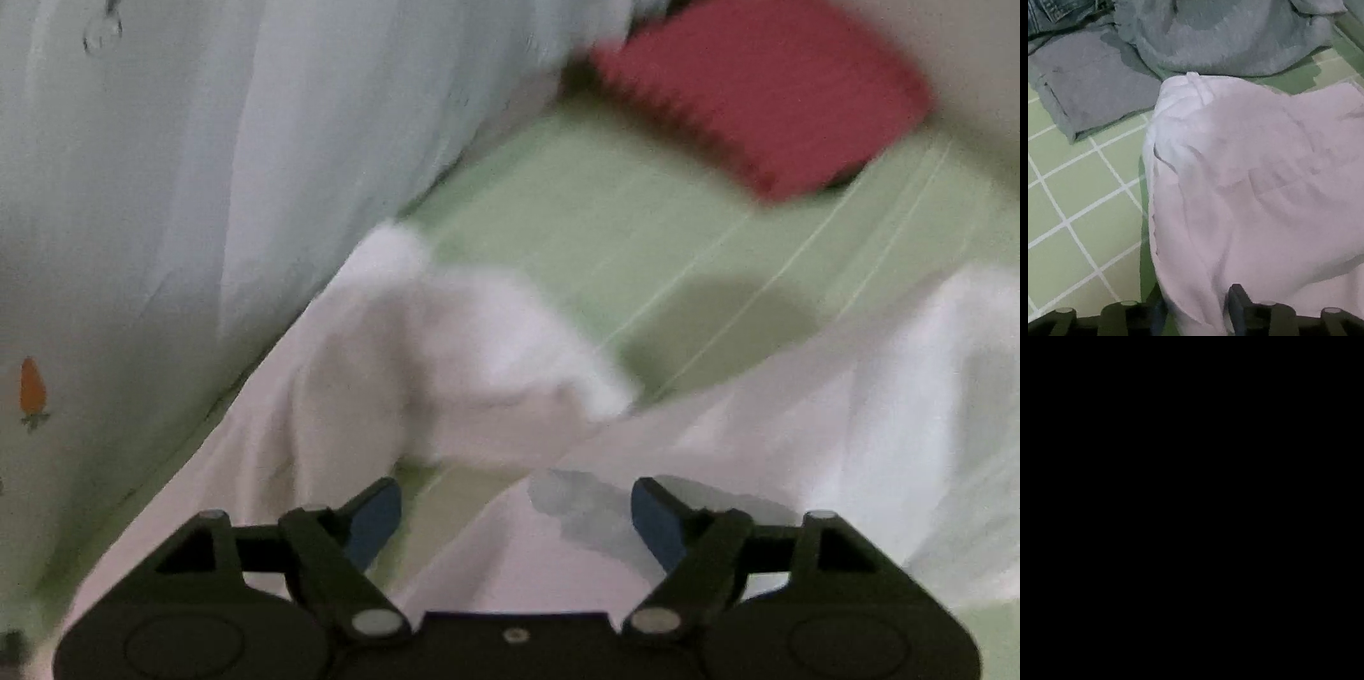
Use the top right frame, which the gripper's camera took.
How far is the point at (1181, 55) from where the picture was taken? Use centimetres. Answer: 24.4 cm
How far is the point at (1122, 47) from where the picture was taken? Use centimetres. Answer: 26.8 cm
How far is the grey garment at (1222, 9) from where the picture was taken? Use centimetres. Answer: 24.1 cm
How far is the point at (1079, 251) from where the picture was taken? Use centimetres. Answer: 16.1 cm
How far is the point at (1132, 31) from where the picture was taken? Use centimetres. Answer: 24.2 cm
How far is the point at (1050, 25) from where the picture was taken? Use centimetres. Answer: 24.0 cm
